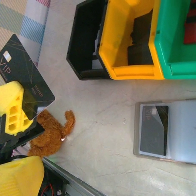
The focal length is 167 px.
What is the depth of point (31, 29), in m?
0.722
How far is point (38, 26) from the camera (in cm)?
74.2
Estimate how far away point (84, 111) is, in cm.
44.9
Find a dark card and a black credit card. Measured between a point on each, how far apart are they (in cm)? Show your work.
Dark card: at (154, 130), depth ≈ 29.8 cm
Black credit card: at (24, 80), depth ≈ 18.5 cm
Gap across the image ≈ 18.4 cm
Depth gap = 29.8 − 18.5 = 11.3 cm
Distance = √(gap across the image² + depth gap²) = √(18.4² + 11.3²) = 21.6 cm
